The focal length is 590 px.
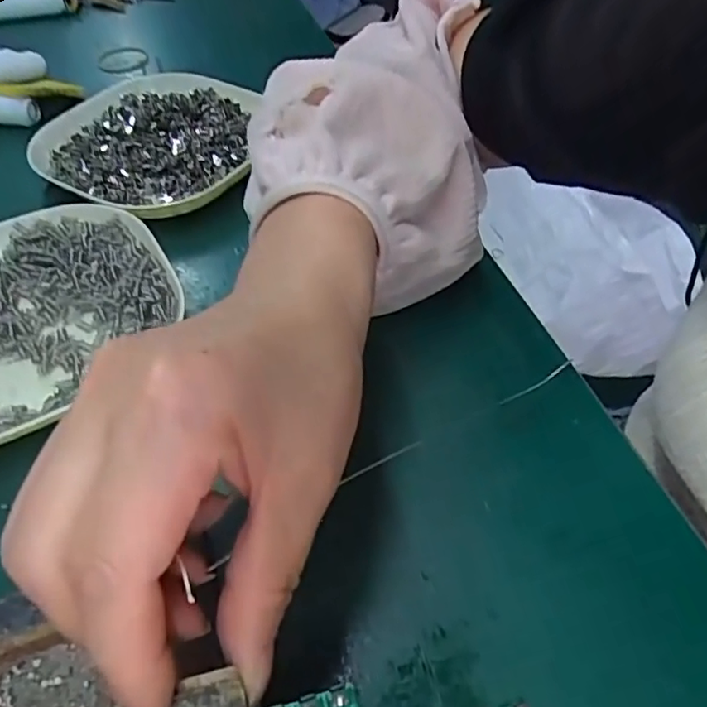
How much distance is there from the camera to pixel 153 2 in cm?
57.9

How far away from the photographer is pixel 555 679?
0.632 ft

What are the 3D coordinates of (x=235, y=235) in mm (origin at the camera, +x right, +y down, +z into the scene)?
(-68, -68, 341)

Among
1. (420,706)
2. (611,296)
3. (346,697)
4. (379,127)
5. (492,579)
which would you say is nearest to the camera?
(346,697)

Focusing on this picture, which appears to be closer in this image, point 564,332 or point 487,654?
point 487,654

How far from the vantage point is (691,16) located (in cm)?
22.0

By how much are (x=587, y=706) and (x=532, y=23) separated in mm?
273

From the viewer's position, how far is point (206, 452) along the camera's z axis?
0.447 ft

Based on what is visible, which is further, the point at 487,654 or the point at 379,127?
the point at 379,127

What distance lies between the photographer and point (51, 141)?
381 mm

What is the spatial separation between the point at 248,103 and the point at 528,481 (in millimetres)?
312

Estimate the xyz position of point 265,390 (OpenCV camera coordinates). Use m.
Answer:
(-0.022, 0.009, 0.149)

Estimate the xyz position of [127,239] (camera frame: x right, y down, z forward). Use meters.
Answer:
(-0.123, -0.062, 0.321)

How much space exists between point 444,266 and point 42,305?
20.4 cm

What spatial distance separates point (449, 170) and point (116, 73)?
1.187 feet

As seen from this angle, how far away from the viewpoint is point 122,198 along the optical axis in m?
0.354

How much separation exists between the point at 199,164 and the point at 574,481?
0.283 m

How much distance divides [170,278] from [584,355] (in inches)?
19.42

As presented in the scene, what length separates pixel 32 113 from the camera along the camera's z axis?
0.414 metres

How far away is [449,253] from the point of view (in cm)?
26.8

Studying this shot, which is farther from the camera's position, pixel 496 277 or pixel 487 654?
pixel 496 277

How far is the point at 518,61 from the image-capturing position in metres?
0.273

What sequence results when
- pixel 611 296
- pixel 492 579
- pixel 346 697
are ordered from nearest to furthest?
pixel 346 697 → pixel 492 579 → pixel 611 296
